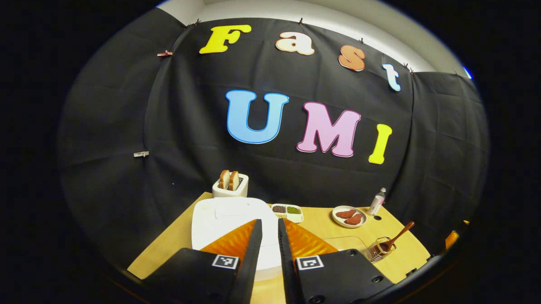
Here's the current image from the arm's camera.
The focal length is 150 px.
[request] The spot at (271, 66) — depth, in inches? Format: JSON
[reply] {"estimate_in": 26.4}
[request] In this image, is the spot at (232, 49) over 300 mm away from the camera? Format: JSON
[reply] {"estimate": true}
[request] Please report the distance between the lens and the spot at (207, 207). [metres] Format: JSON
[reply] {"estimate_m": 0.379}
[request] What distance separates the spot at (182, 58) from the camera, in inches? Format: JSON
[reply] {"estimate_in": 23.7}
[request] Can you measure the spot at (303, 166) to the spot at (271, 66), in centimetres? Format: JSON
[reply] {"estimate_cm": 64.9}
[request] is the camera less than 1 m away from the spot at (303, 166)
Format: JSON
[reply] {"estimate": true}
